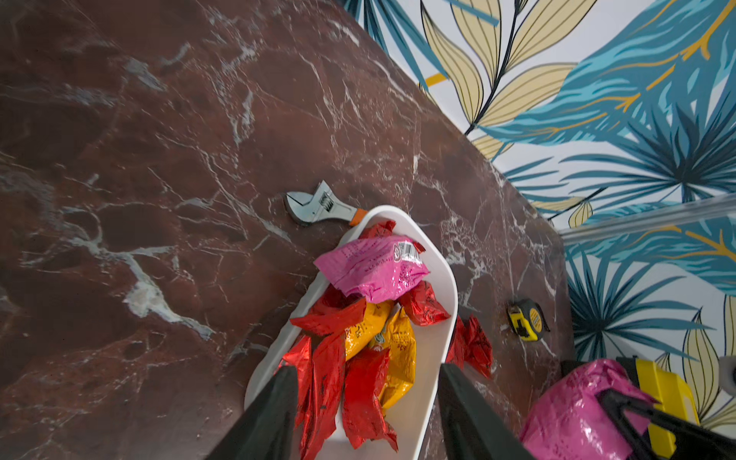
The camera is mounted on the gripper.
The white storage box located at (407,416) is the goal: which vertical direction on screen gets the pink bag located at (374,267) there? down
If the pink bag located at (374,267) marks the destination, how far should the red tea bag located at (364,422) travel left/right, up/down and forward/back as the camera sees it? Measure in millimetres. 8 to the right / 135 up / 34 back
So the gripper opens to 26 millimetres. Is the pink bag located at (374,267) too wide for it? Yes.
